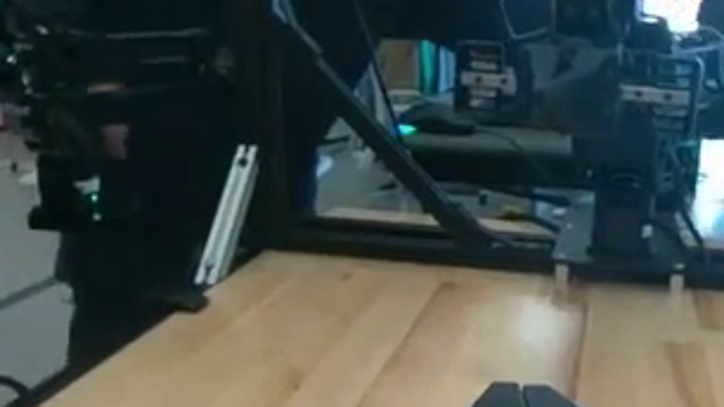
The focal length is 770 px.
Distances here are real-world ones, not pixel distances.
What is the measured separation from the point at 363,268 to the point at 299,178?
13.2 cm

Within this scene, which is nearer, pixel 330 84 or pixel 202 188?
pixel 330 84

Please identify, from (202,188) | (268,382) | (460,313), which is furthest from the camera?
(202,188)

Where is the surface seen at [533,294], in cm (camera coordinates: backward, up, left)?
(-67.3, -8.2, -15.5)

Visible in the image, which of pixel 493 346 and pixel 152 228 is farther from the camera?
pixel 152 228

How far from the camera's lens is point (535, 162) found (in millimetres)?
1047

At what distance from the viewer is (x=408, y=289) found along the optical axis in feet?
2.27

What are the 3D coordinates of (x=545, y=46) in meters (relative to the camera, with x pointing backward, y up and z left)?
(-0.548, 0.112, -0.132)

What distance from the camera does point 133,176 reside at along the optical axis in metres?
0.88

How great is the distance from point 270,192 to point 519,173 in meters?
0.40

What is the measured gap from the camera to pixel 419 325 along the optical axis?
2.009 ft

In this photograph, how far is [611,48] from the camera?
0.56m

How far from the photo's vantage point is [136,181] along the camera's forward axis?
2.890 feet

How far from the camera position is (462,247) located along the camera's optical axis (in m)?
0.75

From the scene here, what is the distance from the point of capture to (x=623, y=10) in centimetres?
55.6

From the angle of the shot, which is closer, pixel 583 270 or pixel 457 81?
pixel 457 81

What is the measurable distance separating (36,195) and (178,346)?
0.39 meters

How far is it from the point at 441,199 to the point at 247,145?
0.650 ft

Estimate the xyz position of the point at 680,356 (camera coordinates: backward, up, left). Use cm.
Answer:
(-54.4, -11.4, -24.0)

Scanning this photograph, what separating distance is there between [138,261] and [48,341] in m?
0.18

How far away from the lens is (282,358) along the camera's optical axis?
1.837 feet

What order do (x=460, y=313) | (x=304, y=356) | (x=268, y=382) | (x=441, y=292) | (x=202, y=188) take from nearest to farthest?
(x=268, y=382)
(x=304, y=356)
(x=460, y=313)
(x=441, y=292)
(x=202, y=188)

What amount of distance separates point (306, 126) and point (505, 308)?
0.975ft
